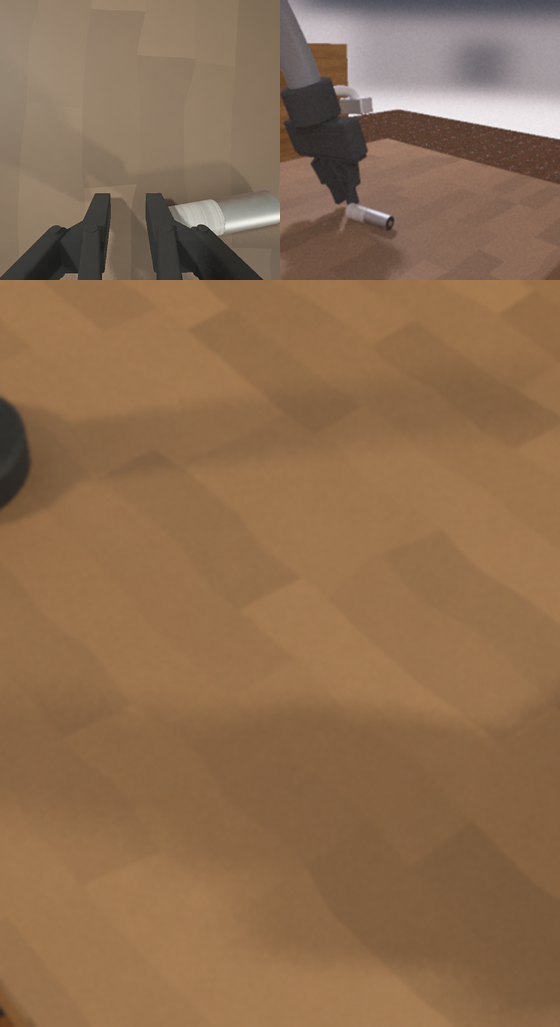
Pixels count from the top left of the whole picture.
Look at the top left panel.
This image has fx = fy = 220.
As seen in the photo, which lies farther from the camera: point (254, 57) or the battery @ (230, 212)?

point (254, 57)

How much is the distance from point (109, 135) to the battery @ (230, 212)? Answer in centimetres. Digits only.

8.5

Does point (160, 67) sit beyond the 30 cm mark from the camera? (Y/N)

N.

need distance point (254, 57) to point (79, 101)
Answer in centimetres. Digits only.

12.4

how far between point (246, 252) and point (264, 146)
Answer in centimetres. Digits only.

7.4

